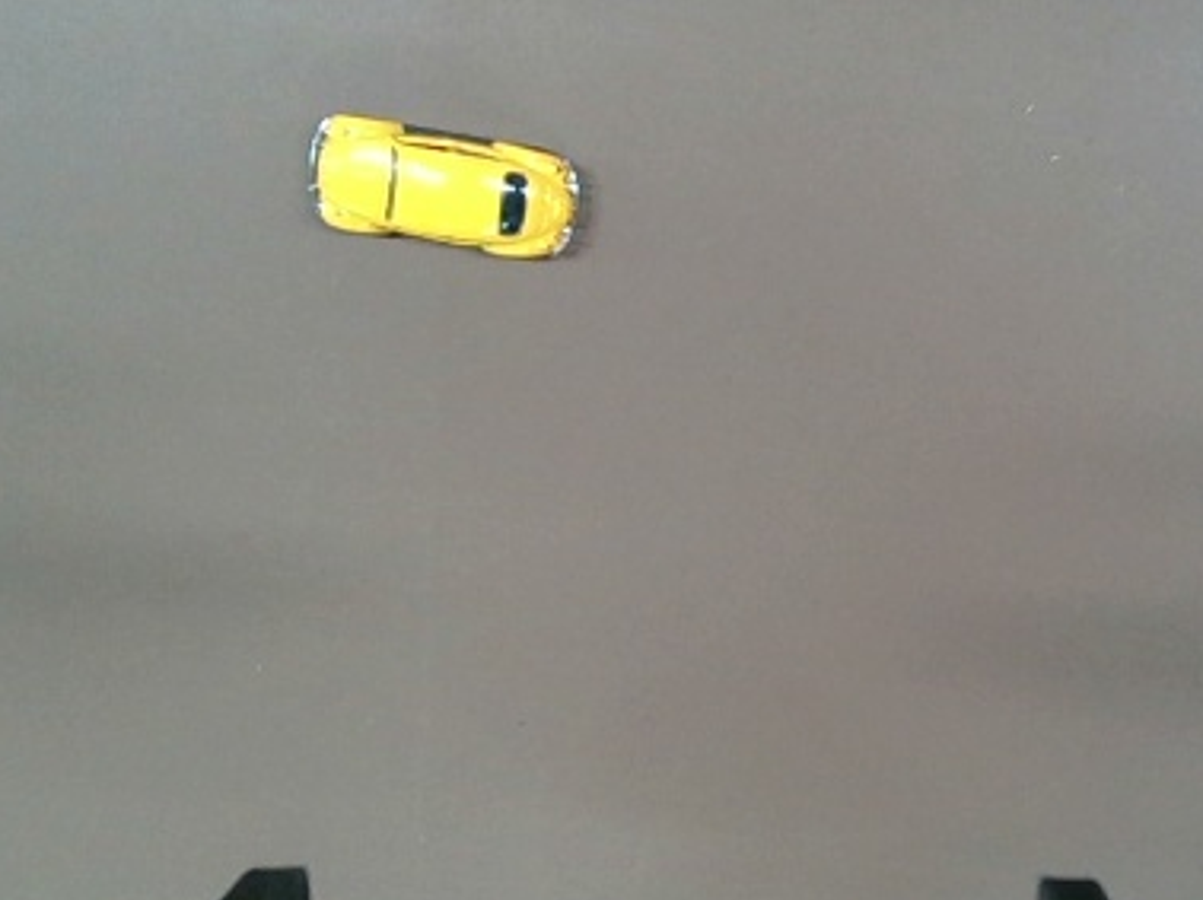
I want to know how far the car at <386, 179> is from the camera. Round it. Roughly 50 cm
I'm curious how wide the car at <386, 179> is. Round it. Roughly 4 cm
